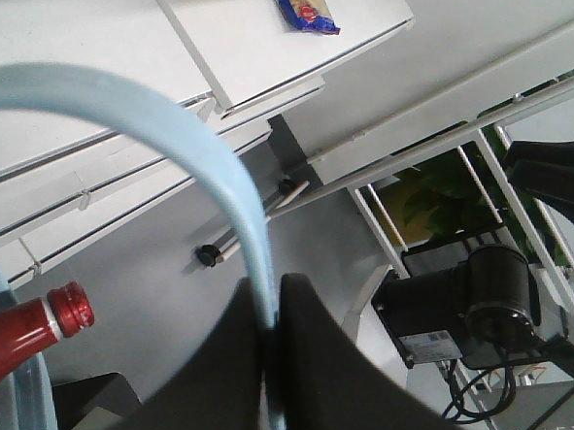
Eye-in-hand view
depth of the point at 188,390
In millimeters, please. Digits only. Answer: 72
i need the depth for the point at 367,123
In millimeters, please. Digits only. Answer: 1625
I need to know: is the basket handle near 165,136 nearer the camera than the point at 275,355 is? Answer: yes
